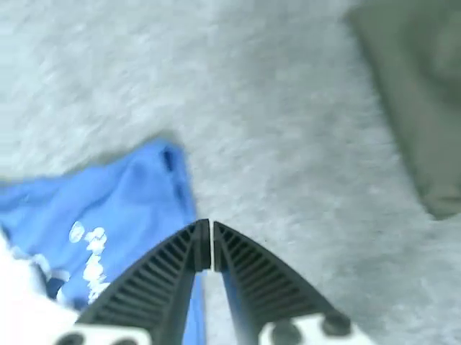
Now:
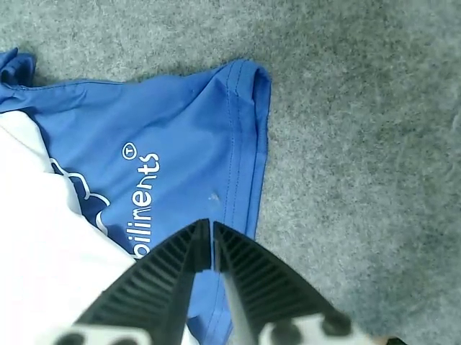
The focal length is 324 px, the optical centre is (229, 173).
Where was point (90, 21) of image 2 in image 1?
[28, 131]
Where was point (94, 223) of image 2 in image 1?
[56, 299]
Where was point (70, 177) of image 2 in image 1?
[33, 261]
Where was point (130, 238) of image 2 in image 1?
hidden
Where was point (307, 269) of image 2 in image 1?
hidden
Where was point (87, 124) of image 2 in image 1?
[37, 216]
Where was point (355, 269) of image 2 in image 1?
hidden
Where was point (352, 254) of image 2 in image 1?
hidden
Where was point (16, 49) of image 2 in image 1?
out of view
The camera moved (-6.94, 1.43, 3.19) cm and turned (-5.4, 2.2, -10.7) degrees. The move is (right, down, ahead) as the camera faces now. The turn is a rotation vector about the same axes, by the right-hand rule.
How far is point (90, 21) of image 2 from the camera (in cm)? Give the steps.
Same point in image 1: (28, 131)
Lens distortion: small
Without the rotation = (28, 131) rotated by (5.4, -2.2, 10.7) degrees = (20, 58)
Shift in x = 20 − 90 = -70 px
Pixels from centre = 20 − 229 = -209 px
Depth = (focal length × move right − pixels from centre × move ahead) / shift = (324 × (-6.94) − (-209) × 3.19) / (-70) = (-2248.56 − (-666.71)) / (-70) = -1581.85 / (-70) = 22.6 cm
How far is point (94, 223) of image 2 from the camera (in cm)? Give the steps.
Same point in image 1: (56, 299)
Lens distortion: small
Without the rotation = (56, 299) rotated by (5.4, -2.2, 10.7) degrees = (27, 233)
Shift in x = 27 − 94 = -67 px
Pixels from centre = 27 − 229 = -202 px
Depth = (focal length × move right − pixels from centre × move ahead) / shift = (324 × (-6.94) − (-202) × 3.19) / (-67) = (-2248.56 − (-644.38)) / (-67) = -1604.18 / (-67) = 23.9 cm
